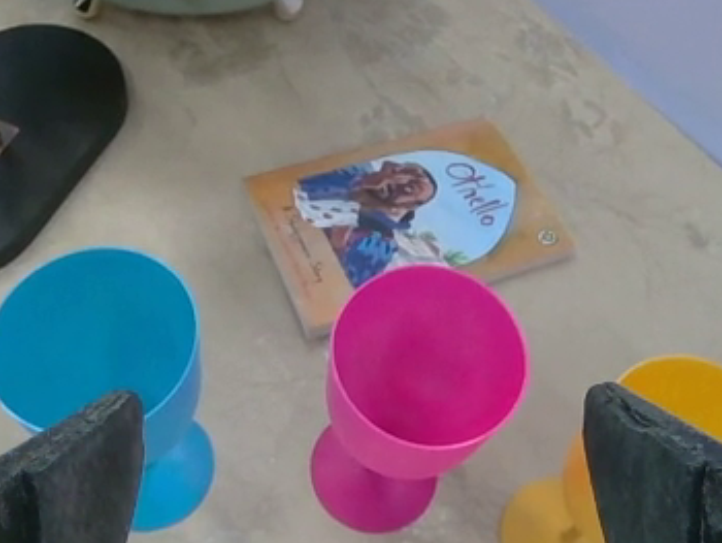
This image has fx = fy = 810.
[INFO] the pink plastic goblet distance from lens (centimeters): 40
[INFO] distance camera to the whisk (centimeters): Whisk not found
